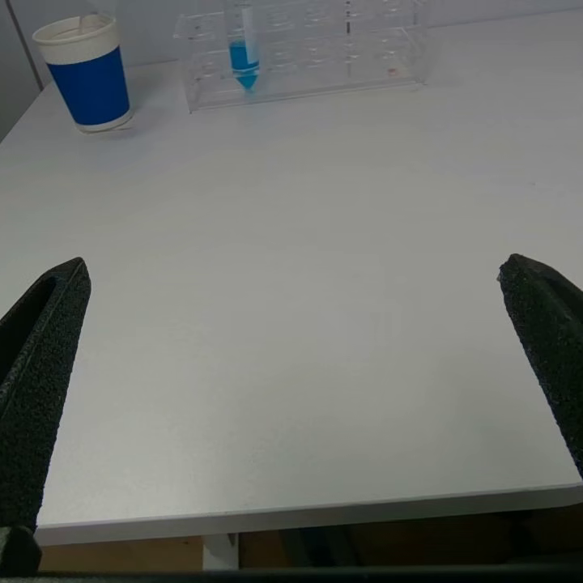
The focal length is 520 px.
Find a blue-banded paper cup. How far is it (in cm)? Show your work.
Position in the image: (76, 41)
Endpoints: (54, 79), (122, 68)
Span in pixels = sqrt((122 - 54)**2 + (79 - 68)**2) = 69 px
True span ~ 6.3 cm
Distance from the camera = focal length * true span / span in pixels = 520 * 6.3 / 69 = 47.5 cm
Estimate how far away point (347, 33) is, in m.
0.591
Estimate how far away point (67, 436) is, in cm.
25.7
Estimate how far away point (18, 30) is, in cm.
67.6
